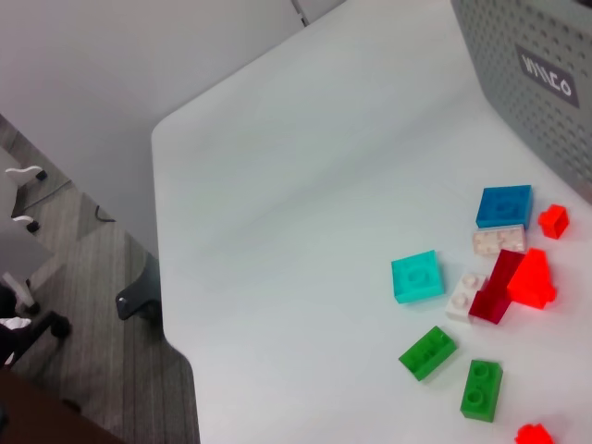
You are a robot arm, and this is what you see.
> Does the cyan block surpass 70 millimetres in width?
no
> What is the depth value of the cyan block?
380 millimetres or so.
